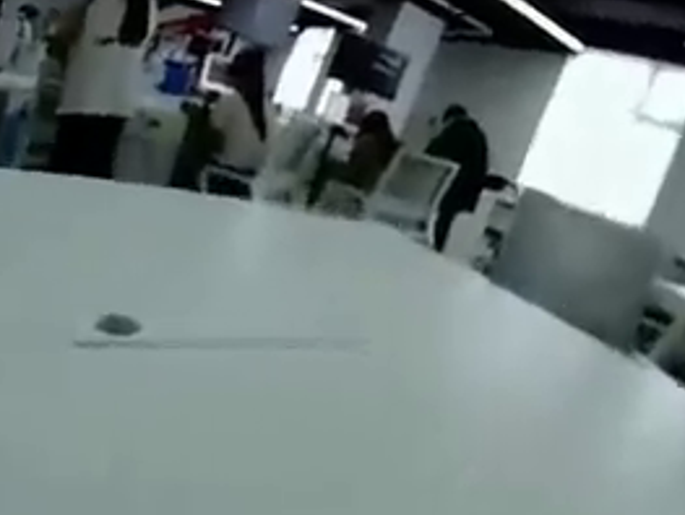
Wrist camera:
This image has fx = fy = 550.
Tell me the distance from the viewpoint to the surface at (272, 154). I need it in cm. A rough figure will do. around 268 centimetres
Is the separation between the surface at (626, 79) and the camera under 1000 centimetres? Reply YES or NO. YES
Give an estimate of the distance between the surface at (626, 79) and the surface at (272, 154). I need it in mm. around 3842 millimetres
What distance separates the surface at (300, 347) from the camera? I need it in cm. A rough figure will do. around 49 centimetres
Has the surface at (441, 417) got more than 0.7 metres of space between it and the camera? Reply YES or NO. NO
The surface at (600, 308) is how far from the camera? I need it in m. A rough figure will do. around 1.40 metres
